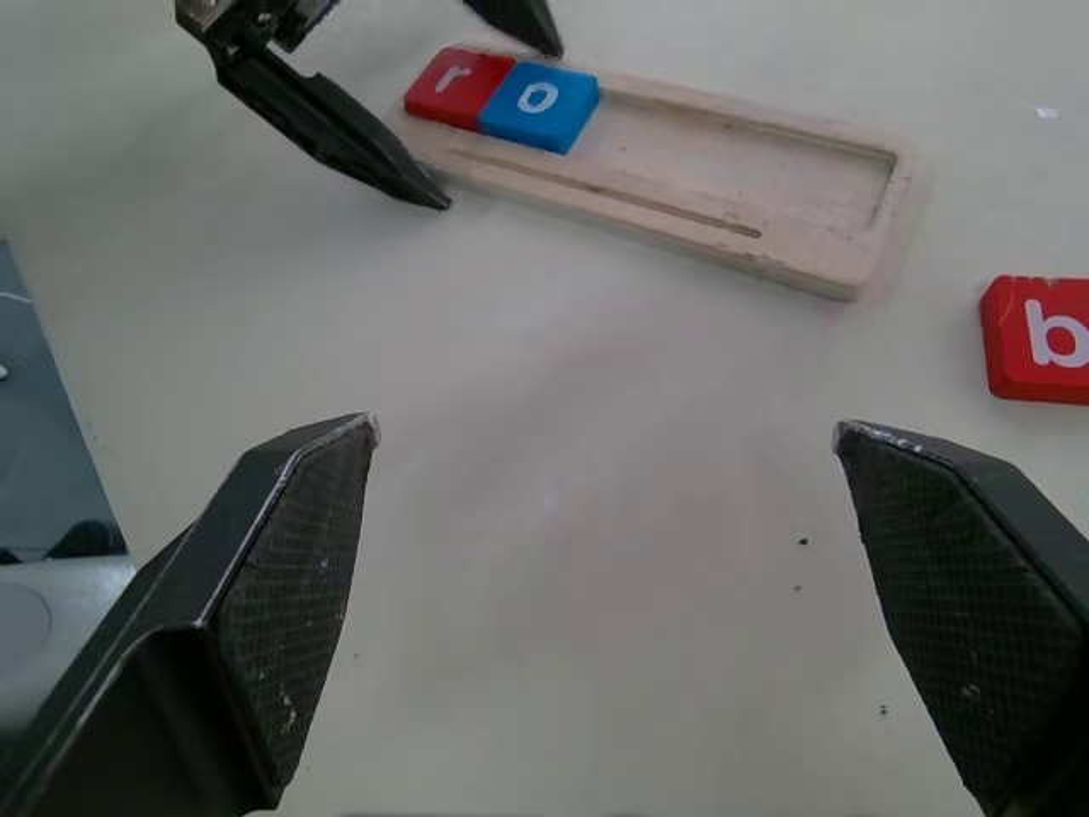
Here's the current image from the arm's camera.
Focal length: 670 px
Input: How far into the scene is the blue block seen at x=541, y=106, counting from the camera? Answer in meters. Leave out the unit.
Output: 0.219
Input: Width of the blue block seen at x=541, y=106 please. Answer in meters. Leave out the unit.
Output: 0.034
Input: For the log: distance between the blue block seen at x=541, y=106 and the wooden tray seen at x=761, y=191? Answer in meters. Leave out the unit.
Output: 0.077
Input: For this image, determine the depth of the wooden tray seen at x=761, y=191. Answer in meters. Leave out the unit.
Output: 0.197
